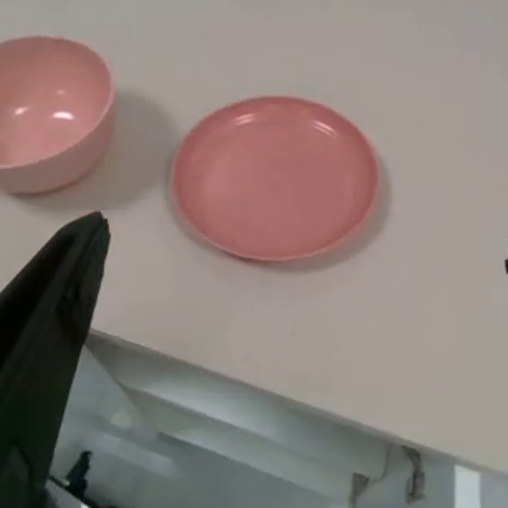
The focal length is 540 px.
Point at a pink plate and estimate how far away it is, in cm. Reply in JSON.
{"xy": [273, 166], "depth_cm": 45.9}
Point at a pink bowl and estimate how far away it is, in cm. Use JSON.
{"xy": [20, 118], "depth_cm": 47.2}
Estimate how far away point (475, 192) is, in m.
0.444
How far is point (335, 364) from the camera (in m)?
0.366
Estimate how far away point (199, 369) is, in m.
0.371
